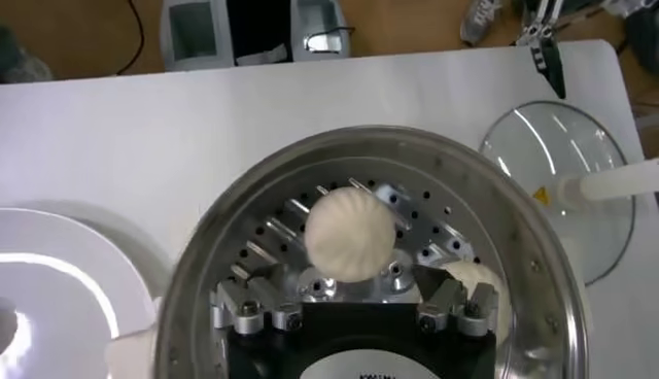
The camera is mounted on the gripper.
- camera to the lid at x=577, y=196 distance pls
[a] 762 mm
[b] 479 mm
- [b] 479 mm
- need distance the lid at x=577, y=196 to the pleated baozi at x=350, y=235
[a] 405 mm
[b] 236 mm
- [a] 405 mm
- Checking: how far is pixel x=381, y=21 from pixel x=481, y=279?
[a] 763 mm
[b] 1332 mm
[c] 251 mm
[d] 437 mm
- [b] 1332 mm
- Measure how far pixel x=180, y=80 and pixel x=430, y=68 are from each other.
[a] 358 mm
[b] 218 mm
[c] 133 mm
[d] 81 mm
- [a] 358 mm
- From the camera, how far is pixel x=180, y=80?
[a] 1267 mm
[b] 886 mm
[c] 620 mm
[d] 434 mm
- [d] 434 mm
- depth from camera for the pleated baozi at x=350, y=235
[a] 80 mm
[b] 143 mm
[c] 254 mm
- [c] 254 mm
